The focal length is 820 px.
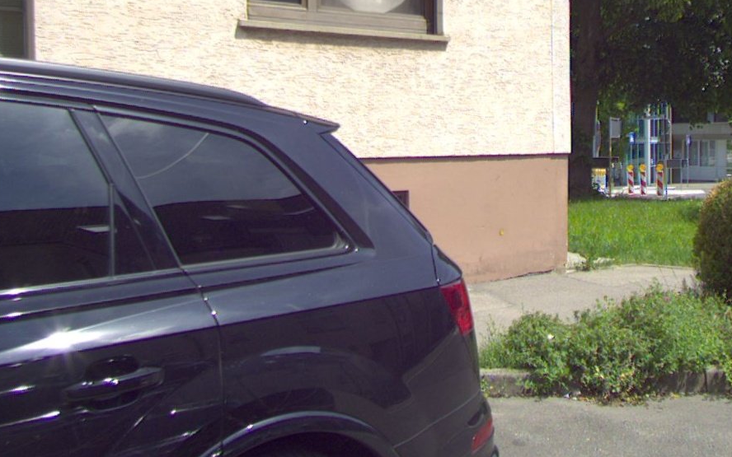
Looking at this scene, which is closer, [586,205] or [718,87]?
[586,205]

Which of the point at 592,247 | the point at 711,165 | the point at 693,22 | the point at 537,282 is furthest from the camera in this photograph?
the point at 711,165

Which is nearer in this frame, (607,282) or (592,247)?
(607,282)

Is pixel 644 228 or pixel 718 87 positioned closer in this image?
pixel 644 228

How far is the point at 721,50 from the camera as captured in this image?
1726 cm

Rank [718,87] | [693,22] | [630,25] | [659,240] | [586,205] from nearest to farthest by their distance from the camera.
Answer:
[659,240] → [586,205] → [693,22] → [718,87] → [630,25]

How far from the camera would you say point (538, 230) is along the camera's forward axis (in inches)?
324

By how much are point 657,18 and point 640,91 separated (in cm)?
371

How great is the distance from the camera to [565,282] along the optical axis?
790 centimetres

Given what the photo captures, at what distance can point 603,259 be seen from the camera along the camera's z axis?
29.9ft

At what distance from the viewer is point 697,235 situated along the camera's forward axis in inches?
258

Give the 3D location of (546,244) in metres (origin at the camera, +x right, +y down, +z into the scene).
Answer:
(1.84, 0.15, 8.32)

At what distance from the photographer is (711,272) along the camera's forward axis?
630 centimetres

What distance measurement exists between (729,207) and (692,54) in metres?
13.1

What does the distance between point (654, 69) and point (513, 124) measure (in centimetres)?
1181

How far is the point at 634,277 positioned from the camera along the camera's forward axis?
832cm

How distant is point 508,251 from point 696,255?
1917mm

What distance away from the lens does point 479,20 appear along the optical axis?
7.61m

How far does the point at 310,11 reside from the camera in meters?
6.69

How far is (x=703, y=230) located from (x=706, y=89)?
14.8 meters

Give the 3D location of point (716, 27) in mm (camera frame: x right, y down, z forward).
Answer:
(7622, -4199, 17354)

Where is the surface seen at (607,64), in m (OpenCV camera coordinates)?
(5.49, -3.59, 18.29)

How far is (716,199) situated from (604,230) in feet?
17.5
